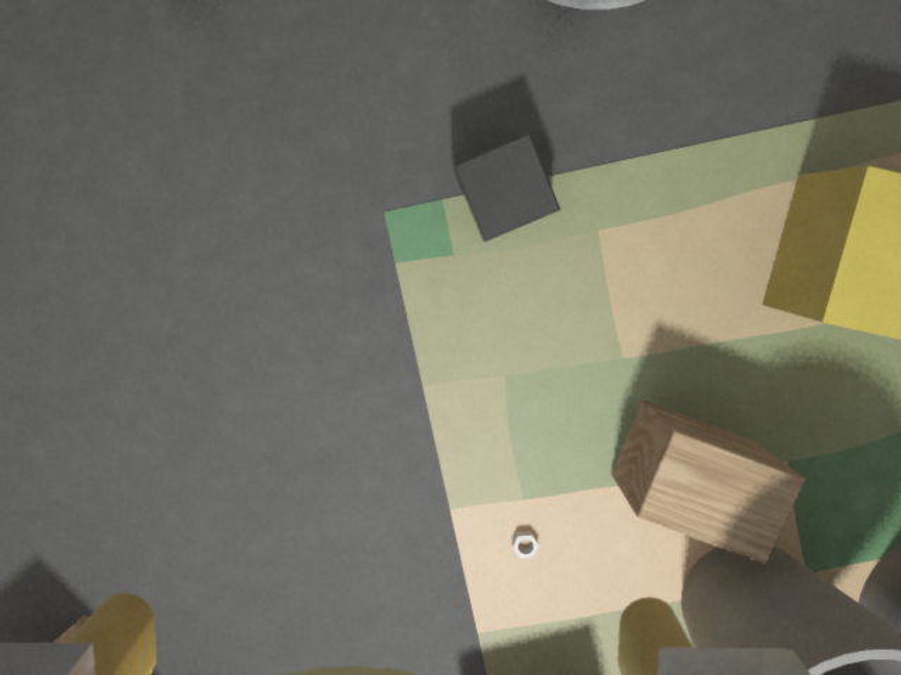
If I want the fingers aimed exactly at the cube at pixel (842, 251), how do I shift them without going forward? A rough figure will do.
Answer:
Right 14 cm, up 6 cm.
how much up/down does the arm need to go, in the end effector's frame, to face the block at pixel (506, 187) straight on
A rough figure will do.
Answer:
Up 8 cm.
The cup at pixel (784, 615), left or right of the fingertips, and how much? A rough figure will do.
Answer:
Right 12 cm.
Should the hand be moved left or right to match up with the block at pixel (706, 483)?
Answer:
Right.
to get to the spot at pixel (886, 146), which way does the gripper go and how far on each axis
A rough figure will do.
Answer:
Right 18 cm, up 10 cm, forward 18 cm.
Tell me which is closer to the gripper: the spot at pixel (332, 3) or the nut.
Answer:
The nut.
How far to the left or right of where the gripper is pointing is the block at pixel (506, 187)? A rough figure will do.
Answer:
Right 3 cm.
